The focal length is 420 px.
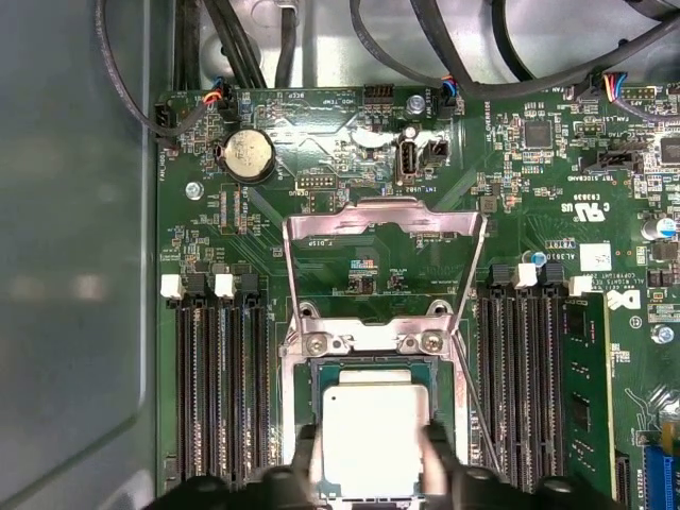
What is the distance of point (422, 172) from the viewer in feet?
0.582

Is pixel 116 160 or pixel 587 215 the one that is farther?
pixel 587 215

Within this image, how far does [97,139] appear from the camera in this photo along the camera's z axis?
142 millimetres

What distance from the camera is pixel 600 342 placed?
0.145 m

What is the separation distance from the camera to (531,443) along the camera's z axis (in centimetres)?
16.9

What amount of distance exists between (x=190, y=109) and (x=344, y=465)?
16.0 centimetres

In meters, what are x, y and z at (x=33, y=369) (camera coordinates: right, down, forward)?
(-0.080, 0.028, 0.110)

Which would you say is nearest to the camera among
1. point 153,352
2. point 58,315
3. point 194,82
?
point 58,315

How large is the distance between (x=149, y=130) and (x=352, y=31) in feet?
0.336

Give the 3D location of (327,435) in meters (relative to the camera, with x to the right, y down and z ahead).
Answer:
(-0.004, 0.067, 0.162)

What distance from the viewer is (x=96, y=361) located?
0.138 meters

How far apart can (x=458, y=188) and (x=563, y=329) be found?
7.1 cm

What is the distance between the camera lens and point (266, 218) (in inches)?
6.99

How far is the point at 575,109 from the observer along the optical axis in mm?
179

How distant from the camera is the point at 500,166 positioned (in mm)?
178

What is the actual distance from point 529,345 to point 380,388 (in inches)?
2.49

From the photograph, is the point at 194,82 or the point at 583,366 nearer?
the point at 583,366

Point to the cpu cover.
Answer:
[383, 225]
